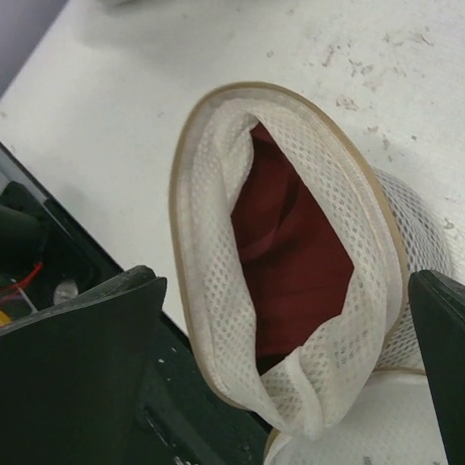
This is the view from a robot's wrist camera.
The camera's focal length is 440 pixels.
Q: Looking at the laundry bag near [303, 230], how wide is it?
1: 8.6 cm
2: 16.1 cm
A: 2
